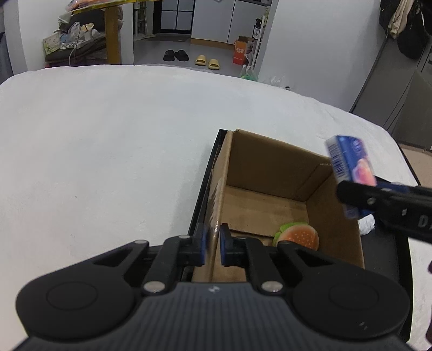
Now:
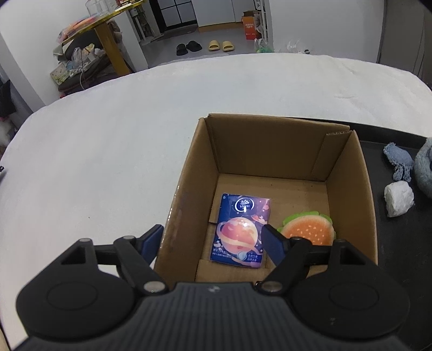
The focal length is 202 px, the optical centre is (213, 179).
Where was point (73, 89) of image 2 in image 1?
[59, 63]
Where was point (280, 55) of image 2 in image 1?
[272, 88]
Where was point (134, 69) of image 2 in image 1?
[122, 61]
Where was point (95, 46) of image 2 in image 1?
[94, 27]
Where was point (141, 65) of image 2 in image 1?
[127, 59]
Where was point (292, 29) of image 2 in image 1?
[281, 64]
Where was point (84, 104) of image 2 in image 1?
[75, 80]
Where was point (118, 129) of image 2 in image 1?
[113, 115]
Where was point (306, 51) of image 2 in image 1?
[287, 88]
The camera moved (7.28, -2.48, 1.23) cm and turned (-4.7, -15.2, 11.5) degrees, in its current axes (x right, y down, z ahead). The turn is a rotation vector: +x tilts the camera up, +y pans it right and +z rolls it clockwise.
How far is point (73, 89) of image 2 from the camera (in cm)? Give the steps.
In image 1: (59, 63)
Lens distortion: too large to triangulate
Depth by eye ~ 102.6 cm
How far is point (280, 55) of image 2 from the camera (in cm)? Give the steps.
In image 1: (272, 88)
Lens distortion: too large to triangulate
Depth by eye ~ 45.7 cm
